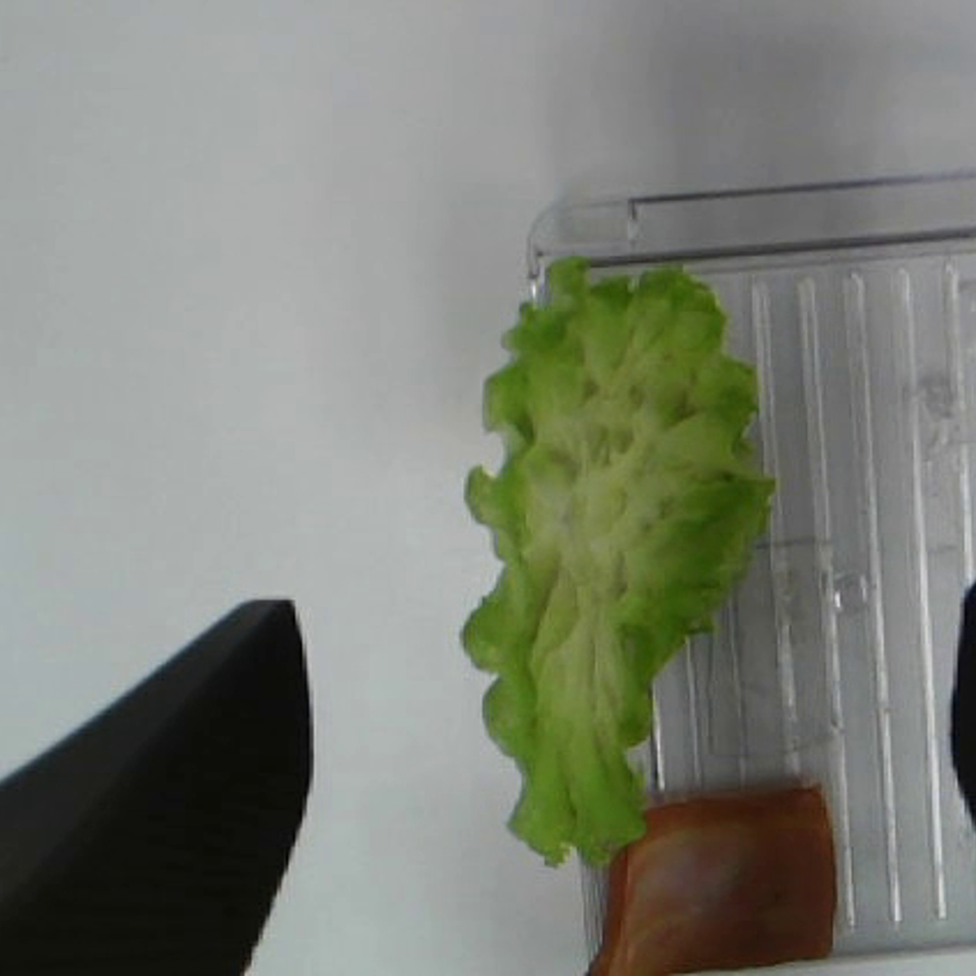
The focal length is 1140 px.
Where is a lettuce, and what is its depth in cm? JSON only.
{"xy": [624, 504], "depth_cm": 23.7}
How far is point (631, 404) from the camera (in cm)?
22.9
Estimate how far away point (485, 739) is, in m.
0.275
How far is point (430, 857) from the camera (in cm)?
27.8
